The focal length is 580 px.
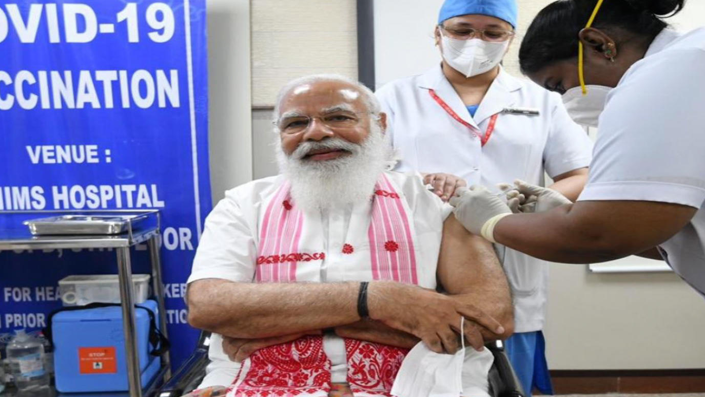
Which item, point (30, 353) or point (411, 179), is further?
point (30, 353)

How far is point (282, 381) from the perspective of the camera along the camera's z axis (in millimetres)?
1490

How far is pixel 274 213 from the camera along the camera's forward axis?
1715 mm

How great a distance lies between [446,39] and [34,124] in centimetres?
185

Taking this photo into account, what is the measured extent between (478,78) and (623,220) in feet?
3.58

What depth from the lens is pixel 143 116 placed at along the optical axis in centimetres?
260

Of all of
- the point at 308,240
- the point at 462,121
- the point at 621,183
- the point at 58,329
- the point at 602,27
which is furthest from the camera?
the point at 58,329

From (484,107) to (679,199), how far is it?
3.34 ft

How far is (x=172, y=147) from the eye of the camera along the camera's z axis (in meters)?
2.62

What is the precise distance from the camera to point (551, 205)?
166 centimetres

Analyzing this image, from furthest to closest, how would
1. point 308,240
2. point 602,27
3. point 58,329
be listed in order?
point 58,329 → point 308,240 → point 602,27

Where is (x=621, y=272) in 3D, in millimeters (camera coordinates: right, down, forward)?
(1368, 378, 3029)

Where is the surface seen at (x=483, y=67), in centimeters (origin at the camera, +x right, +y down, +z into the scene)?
(44, -44, 197)

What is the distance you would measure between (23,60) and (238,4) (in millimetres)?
999

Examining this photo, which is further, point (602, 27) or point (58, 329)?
point (58, 329)

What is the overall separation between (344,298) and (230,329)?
0.31 metres

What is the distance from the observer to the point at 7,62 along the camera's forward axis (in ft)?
8.32

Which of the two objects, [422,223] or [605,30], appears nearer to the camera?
[605,30]

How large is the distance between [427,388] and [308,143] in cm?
75

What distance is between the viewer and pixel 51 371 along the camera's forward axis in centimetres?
259

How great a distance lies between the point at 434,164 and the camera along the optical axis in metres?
1.97

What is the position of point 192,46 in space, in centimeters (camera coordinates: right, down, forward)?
(-72, -68, 259)

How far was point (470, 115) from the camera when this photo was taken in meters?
1.99
